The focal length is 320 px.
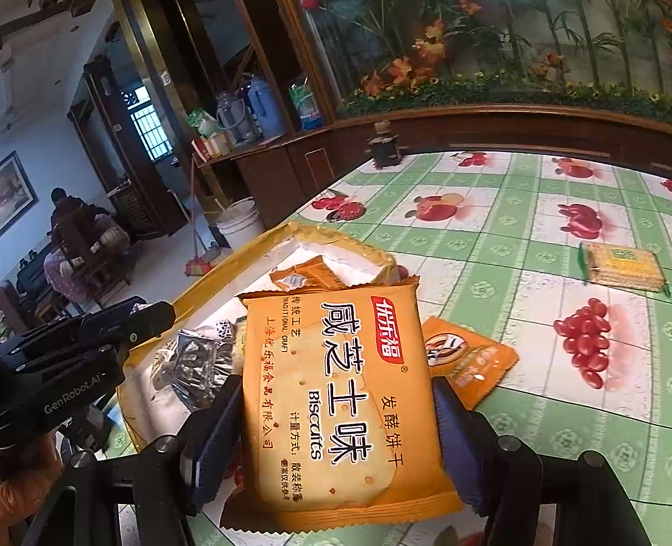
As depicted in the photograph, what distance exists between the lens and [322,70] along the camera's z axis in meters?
1.294

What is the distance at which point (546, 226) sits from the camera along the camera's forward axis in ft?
1.058

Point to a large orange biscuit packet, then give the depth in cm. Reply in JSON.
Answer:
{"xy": [338, 396], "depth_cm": 9.7}

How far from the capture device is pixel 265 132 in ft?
5.316

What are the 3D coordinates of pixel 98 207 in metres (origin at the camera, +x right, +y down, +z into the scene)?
(-3.458, -1.042, 3.648)

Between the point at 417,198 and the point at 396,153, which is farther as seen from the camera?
the point at 396,153

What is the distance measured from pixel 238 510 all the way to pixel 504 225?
0.384 metres

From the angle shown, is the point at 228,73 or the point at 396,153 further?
the point at 228,73

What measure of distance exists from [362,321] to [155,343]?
322mm

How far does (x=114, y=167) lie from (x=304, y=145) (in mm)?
3841

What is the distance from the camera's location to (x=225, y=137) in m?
1.743

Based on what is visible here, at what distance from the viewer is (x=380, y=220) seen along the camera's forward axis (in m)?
0.446

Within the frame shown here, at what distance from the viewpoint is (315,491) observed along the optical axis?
3.09 inches

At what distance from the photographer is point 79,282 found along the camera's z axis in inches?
93.42

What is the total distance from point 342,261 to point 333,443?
0.291 meters

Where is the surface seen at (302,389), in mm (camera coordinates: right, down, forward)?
(-11, 38, 99)

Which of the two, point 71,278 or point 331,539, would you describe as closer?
point 331,539

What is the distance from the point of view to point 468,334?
0.769 ft
